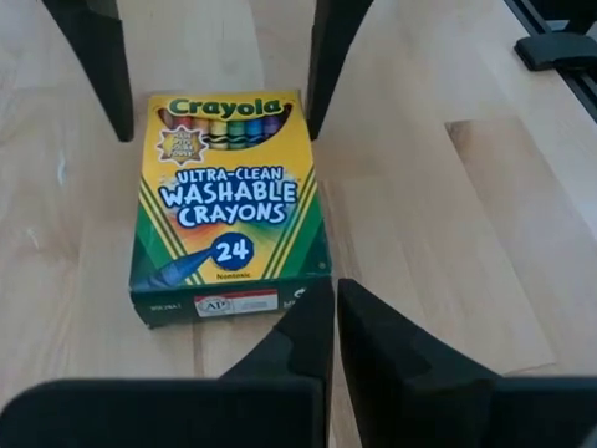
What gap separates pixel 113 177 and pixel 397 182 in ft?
0.46

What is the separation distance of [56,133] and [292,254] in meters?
0.15

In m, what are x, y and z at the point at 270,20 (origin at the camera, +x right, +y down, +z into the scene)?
(-0.019, -0.136, 0.270)

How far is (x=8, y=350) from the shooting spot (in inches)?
5.94

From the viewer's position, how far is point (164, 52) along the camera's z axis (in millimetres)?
247

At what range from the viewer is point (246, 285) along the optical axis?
0.14 metres

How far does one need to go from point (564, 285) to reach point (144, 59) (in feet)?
0.83

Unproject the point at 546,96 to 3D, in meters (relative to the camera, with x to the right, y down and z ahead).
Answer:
(0.150, -0.077, 0.241)

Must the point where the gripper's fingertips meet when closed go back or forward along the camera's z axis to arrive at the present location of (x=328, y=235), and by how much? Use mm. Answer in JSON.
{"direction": "forward", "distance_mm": 74}

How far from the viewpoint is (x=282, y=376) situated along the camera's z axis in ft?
0.19

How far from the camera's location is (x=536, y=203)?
0.20 m

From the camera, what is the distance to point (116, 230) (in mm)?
180

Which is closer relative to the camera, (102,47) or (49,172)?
(102,47)

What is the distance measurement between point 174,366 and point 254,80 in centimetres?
16.4

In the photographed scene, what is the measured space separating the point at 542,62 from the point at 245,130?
0.20 m

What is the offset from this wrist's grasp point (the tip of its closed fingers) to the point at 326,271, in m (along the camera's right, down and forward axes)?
(0.000, -0.003, 0.036)

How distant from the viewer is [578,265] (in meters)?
0.18

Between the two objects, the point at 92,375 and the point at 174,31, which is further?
the point at 174,31

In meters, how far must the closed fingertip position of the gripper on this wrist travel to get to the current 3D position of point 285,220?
0.05

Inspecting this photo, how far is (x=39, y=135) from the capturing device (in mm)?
208

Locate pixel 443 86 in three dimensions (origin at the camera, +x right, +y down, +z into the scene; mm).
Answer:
(87, -83, 242)

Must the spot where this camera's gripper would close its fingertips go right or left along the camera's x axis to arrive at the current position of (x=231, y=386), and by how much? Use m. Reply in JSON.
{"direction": "left", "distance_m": 0.016}

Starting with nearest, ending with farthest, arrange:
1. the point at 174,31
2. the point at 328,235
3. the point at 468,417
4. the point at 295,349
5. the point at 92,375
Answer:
the point at 468,417
the point at 295,349
the point at 92,375
the point at 328,235
the point at 174,31

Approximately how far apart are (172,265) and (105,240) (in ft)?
0.18

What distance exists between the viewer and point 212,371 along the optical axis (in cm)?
15.0

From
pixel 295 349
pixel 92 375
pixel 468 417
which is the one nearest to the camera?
pixel 468 417
